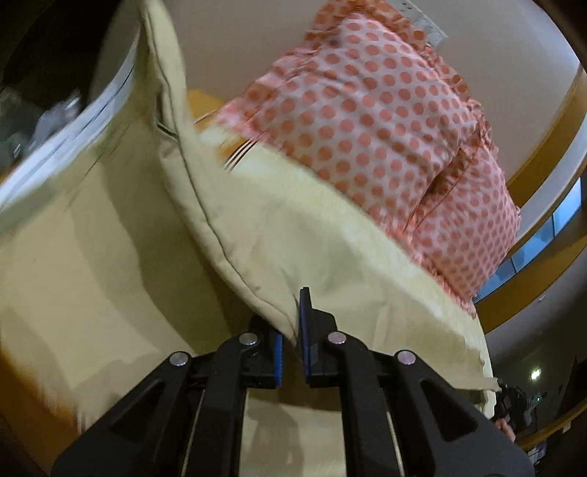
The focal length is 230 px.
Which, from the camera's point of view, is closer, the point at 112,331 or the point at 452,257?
the point at 112,331

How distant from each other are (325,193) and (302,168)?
69 mm

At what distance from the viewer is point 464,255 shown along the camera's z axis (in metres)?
0.488

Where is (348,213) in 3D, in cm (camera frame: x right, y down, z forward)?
(10.4, -5.0, 40.6)

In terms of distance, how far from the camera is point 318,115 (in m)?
0.368

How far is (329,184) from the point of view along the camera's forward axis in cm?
43.9

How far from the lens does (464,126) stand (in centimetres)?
37.8

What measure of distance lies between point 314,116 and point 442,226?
42.4 cm

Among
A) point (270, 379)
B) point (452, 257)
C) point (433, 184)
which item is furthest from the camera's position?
point (433, 184)

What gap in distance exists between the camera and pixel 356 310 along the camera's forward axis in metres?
0.204

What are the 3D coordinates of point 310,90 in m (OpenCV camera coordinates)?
(0.034, -0.277, 0.350)

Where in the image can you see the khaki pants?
(92, 264)

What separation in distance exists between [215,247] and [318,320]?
0.050 m

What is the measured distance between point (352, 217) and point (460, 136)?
363mm

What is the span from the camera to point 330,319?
8.8cm

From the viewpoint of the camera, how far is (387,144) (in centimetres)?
39.6

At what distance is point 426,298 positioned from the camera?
0.389 m

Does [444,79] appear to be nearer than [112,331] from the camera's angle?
No
